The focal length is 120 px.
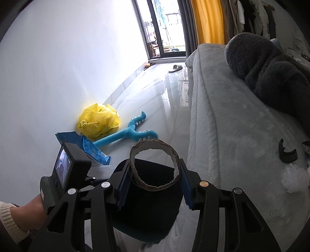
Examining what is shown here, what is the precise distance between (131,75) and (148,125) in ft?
3.25

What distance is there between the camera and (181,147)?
26.79 inches

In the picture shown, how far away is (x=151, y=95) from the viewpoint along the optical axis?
113.7 cm

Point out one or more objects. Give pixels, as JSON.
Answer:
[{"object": "dark blanket", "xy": [271, 72]}]

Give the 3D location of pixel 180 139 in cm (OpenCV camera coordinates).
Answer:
(15.4, 5.2, 71.8)

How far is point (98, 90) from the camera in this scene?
1.00m

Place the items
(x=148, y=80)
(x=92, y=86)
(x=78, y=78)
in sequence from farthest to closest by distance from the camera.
(x=148, y=80)
(x=92, y=86)
(x=78, y=78)

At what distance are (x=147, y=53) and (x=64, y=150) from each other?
2.24 meters

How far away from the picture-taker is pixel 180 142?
70.3 centimetres

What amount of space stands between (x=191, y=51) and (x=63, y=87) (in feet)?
5.45

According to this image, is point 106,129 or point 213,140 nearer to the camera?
point 213,140

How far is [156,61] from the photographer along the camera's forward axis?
1.87m

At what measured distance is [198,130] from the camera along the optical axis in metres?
0.25

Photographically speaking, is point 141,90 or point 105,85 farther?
point 141,90

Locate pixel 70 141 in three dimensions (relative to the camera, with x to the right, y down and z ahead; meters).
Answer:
(-0.431, 0.055, 0.491)

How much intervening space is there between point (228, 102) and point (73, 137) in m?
0.60

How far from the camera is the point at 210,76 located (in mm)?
330

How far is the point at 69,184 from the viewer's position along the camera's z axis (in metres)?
0.12
